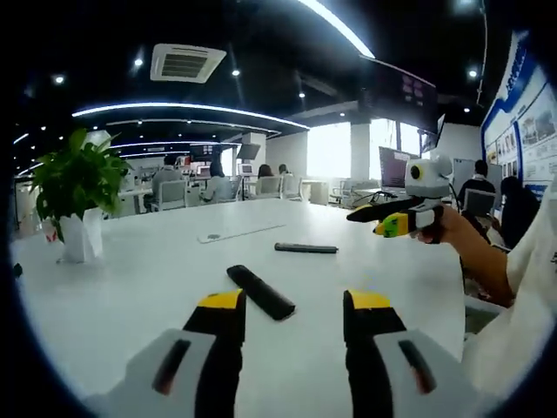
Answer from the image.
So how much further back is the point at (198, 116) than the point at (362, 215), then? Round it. 401 cm.
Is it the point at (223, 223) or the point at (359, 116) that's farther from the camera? The point at (359, 116).
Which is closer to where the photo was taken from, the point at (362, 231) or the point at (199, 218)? The point at (362, 231).
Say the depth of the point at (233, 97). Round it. 353 cm.
